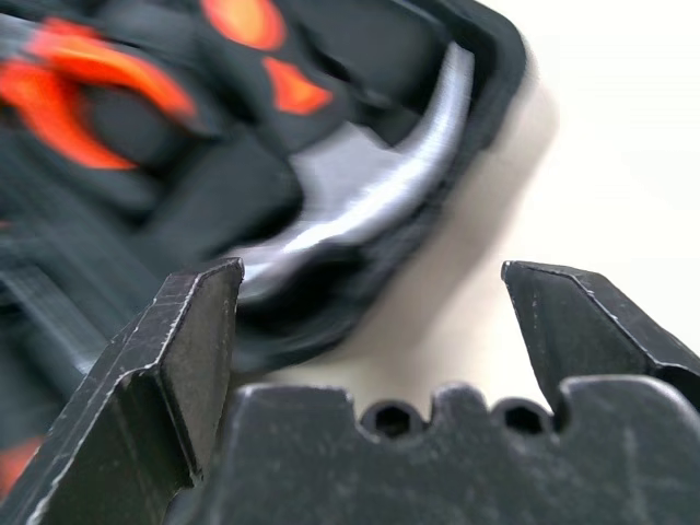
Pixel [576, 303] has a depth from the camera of 3.0 inches.
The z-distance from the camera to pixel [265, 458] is 1.8 inches.
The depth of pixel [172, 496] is 2.5 inches.
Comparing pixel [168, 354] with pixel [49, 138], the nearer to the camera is pixel [168, 354].
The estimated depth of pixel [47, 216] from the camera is 6.2 inches.
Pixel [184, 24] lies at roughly 6.7 inches from the camera.
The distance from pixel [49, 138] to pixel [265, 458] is 6.6 inches.
